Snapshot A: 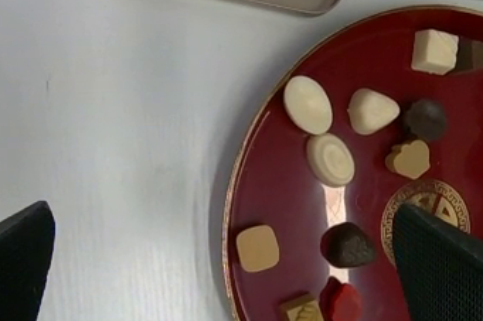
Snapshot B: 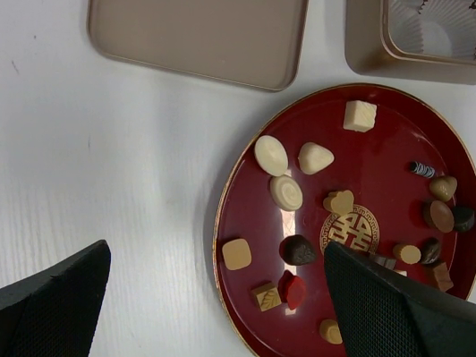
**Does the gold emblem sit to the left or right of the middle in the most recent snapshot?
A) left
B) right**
B

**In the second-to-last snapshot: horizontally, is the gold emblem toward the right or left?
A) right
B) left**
A

